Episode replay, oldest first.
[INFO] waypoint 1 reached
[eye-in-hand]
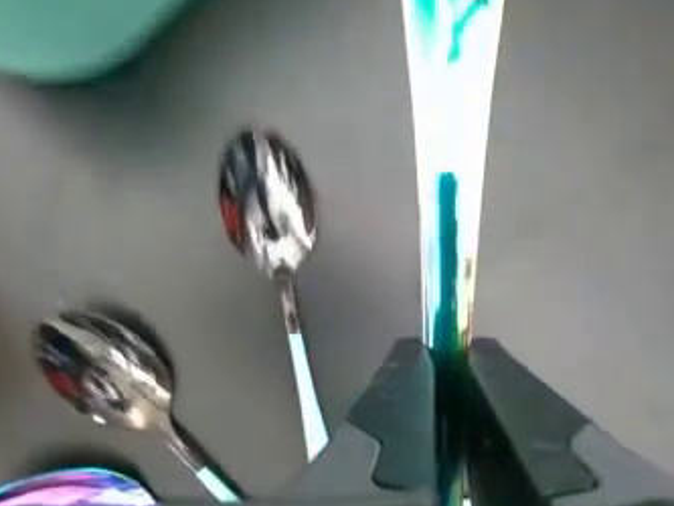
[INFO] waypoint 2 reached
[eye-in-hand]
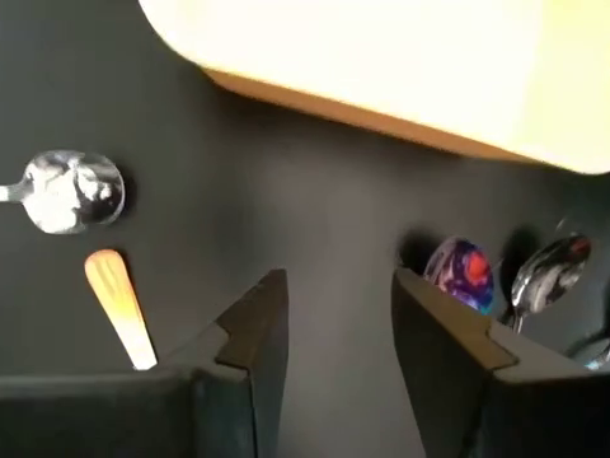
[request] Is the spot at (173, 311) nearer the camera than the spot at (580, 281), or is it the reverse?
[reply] The spot at (173, 311)
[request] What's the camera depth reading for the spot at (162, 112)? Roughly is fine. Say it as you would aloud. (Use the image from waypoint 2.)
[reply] Twenty centimetres
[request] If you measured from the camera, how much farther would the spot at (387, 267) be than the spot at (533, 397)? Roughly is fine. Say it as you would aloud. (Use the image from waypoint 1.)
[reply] Seventeen centimetres
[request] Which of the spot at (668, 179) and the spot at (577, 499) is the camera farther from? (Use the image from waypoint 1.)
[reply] The spot at (668, 179)
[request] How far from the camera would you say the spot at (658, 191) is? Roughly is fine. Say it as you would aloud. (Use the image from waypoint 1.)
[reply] Twenty-six centimetres
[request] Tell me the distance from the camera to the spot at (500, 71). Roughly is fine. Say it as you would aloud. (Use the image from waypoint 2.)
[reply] Twenty-three centimetres
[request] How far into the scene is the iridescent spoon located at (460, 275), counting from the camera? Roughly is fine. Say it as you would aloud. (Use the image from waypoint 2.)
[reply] Twenty centimetres
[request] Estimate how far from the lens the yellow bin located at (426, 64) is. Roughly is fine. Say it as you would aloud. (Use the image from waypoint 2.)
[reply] Twenty-two centimetres
